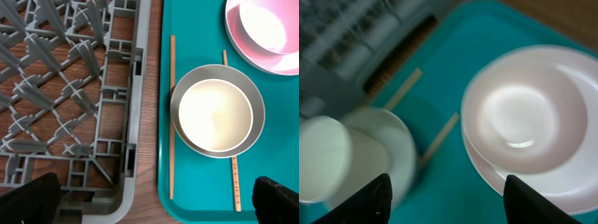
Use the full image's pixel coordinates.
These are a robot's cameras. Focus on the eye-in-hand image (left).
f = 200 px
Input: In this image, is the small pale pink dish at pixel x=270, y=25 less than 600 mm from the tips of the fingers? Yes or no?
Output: Yes.
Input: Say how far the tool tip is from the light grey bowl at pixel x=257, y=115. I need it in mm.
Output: ~205 mm.
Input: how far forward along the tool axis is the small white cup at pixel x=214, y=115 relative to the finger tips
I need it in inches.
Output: ~5 in.
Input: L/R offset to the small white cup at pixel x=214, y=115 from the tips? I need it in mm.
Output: 61 mm right.
